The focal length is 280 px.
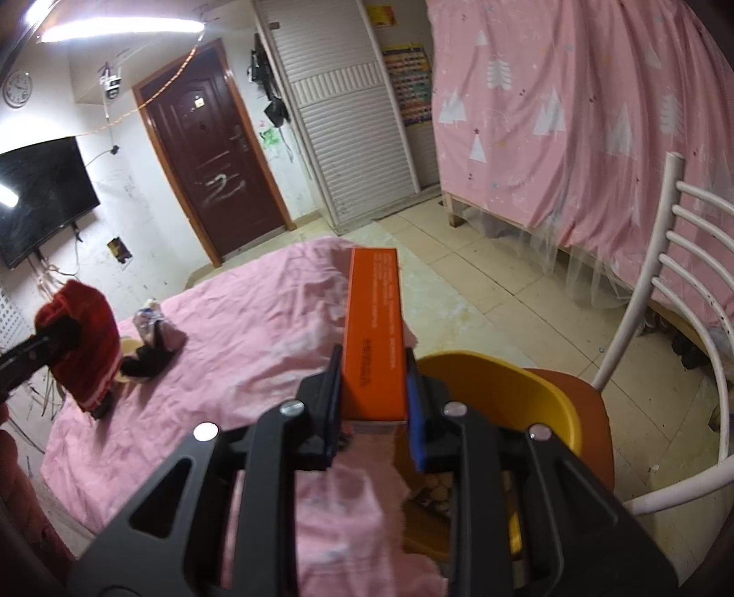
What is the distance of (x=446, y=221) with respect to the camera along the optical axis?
188.3cm

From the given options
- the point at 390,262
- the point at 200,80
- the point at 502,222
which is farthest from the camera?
the point at 200,80

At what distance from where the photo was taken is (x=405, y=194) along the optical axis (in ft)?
7.157

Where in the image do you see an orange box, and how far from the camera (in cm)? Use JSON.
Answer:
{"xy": [374, 330], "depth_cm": 11.2}

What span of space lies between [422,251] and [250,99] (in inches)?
75.96

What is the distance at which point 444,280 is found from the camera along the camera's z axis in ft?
4.655

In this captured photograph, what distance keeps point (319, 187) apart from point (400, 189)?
0.651m

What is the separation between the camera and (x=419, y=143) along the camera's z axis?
202.9 cm

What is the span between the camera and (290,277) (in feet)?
0.989

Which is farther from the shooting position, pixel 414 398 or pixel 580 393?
pixel 580 393

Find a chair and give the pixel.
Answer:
(650, 269)

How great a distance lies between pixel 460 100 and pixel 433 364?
1.423m

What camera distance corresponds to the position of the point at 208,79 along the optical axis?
1621 mm

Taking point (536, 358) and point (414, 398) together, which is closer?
point (414, 398)

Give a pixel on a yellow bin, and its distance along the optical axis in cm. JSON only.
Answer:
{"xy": [508, 381], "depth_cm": 27.8}

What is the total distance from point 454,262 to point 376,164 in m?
1.004

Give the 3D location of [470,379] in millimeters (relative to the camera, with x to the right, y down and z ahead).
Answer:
(120, 110, 317)

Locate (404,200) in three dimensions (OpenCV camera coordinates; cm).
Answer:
(26.5, -70.9, 218.7)

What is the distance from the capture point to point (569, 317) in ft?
3.243

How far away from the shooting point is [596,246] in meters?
0.794
